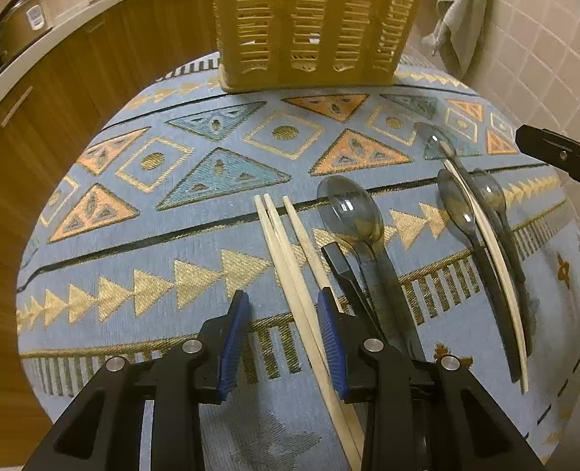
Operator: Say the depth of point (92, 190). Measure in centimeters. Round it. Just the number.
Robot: 16
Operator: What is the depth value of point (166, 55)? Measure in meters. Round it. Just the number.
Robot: 0.89
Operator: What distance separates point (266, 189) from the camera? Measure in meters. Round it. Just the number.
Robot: 0.16
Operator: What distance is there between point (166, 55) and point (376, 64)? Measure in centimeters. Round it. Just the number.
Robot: 115
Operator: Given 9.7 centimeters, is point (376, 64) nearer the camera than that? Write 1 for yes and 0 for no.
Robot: 0
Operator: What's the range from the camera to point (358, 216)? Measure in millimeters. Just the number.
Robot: 158
